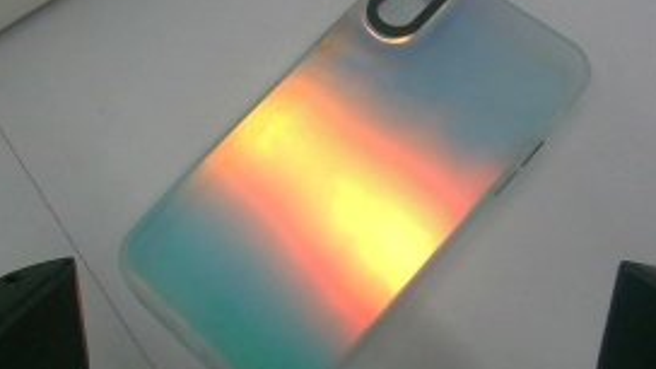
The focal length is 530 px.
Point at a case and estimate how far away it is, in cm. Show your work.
Pixel: (360, 184)
Opposite edges: (194, 346), (502, 0)
Apparent size = sqrt((502 - 194)^2 + (346 - 0)^2) = 463 px
Actual size: about 15.4 cm
Distance = focal length * actual size / apparent size = 530 * 15.4 / 463 = 17.6 cm
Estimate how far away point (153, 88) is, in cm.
17.9
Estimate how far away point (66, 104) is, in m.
0.180
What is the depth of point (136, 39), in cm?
18.4
